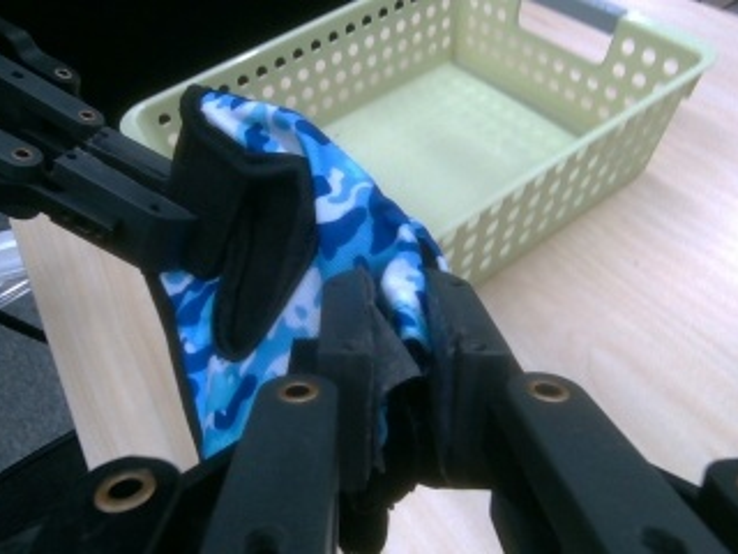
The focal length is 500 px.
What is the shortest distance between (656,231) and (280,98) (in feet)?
0.878

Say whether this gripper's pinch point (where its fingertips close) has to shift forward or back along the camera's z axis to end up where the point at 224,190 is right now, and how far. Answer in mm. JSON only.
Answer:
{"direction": "forward", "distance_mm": 21}

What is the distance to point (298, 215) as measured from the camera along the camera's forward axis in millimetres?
120

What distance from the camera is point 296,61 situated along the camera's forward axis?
1.166 feet

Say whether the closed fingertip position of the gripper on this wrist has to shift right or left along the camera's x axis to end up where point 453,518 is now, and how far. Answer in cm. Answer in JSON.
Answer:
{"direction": "right", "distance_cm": 3.5}

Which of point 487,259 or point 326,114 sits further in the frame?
point 326,114

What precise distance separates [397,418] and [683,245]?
0.296m

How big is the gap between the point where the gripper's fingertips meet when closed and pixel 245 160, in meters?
0.054

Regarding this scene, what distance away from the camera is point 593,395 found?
26.0cm

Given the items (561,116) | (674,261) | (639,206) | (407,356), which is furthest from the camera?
(561,116)

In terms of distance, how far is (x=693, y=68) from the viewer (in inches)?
10.75

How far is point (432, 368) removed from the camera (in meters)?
0.076

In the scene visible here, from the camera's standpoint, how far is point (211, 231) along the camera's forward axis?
142 mm

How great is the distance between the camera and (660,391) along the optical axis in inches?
10.16

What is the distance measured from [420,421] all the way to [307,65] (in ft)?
1.114

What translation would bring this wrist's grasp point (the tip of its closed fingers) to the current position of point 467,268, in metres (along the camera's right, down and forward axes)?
(0.050, -0.011, 0.163)

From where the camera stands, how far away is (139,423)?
0.905 ft

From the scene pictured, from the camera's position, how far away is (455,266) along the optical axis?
265 mm

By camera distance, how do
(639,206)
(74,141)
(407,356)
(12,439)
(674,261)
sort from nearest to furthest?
1. (407,356)
2. (74,141)
3. (674,261)
4. (639,206)
5. (12,439)

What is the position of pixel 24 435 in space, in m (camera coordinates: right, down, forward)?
(-0.699, 0.321, 0.977)

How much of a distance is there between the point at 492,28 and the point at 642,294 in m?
0.235

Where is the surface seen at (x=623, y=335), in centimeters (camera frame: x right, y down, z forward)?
(13.8, 3.2, 27.7)

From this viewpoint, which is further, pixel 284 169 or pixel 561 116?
pixel 561 116

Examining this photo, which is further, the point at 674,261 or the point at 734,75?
the point at 734,75

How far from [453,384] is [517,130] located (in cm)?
35.1

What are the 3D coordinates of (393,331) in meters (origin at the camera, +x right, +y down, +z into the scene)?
(0.004, 0.009, 0.081)

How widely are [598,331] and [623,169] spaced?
105 mm
